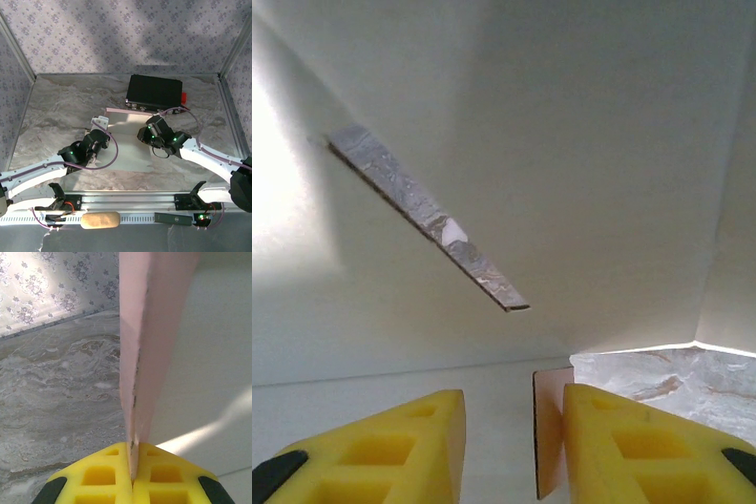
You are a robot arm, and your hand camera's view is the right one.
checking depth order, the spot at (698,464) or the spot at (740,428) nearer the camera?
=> Should be the spot at (698,464).
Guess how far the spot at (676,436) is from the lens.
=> I'd estimate 0.068 m.
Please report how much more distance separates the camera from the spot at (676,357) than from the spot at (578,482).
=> That's about 0.109 m.
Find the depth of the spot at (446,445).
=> Depth: 0.073 m.
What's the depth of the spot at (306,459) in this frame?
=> Depth: 0.063 m.
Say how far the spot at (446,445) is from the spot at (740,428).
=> It's about 0.150 m.
